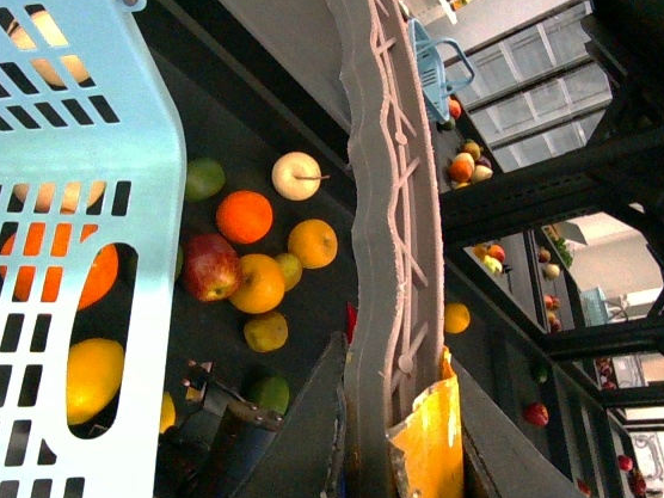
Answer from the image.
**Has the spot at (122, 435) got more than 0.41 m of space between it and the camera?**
No.

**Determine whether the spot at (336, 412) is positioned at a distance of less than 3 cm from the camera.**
No.

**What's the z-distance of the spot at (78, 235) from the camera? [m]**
0.273 m.

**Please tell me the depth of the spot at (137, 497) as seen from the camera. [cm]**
21.5 cm.

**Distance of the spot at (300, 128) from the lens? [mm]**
831 mm.

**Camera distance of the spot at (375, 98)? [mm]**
93 mm.

